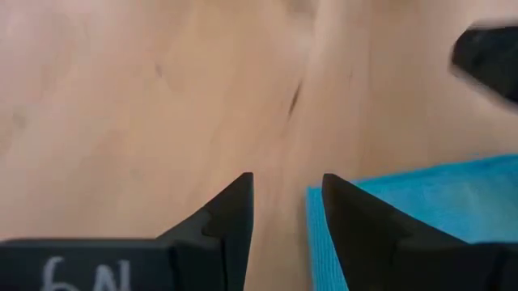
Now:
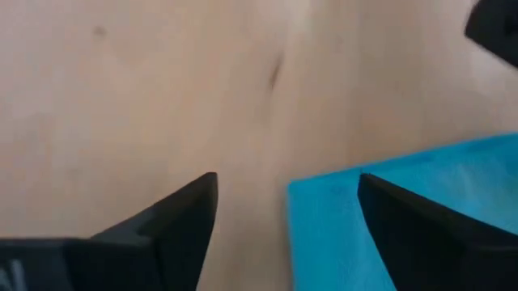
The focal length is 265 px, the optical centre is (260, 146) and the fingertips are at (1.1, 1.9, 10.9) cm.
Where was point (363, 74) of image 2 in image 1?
[373, 103]
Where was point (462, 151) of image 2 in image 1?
[468, 170]
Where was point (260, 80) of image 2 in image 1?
[281, 106]
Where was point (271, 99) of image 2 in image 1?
[290, 121]
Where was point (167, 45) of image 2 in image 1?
[211, 79]
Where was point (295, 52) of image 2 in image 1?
[311, 84]
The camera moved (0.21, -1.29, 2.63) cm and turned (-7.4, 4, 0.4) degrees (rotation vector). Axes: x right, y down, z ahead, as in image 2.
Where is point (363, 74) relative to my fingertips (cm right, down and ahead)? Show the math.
In image 1: (373, 103)
Lens distortion: small
Without the rotation = (373, 103) rotated by (7.4, -4, -0.4) degrees = (354, 68)
Shift in x = 354 - 363 = -9 px, too small to triangulate
Depth ≈ 16.0 cm
Right of the camera = (x - centre x) * depth / focal length = (363 - 260) * 16.0 / 265 = 6.2 cm
Down from the camera = (y - centre y) * depth / focal length = (74 - 146) * 16.0 / 265 = -4.3 cm
From the fingertips = (right, down, depth) - fingertips = (6.2, -4.3, 16.0) - (1.1, 1.9, 10.9) = (5.1, -6.2, 5.1) cm
Between the fingers? no
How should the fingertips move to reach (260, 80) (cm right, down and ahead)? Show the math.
In image 1: (281, 106)
Lens distortion: small
Without the rotation = (281, 106) rotated by (7.4, -4, -0.4) degrees = (262, 70)
Shift in y = 70 - 80 = -10 px
Pixels from centre = 70 - 146 = -76 px
Depth = (focal length * move down - pixels from centre * move ahead) / shift = (265 * (-1.29) - (-76) * 2.63) / (-10) = (-341.85 - (-199.88)) / (-10) = -141.97 / (-10) = 14.2 cm
Right of the camera = (x - centre x) * depth / focal length = (260 - 260) * 14.2 / 265 = 0.0 cm
Down from the camera = (y - centre y) * depth / focal length = (80 - 146) * 14.2 / 265 = -3.5 cm
From the fingertips = (right, down, depth) - fingertips = (0.0, -3.5, 14.2) - (1.1, 1.9, 10.9) = (-1.1, -5.4, 3.3) cm
Between the fingers? no
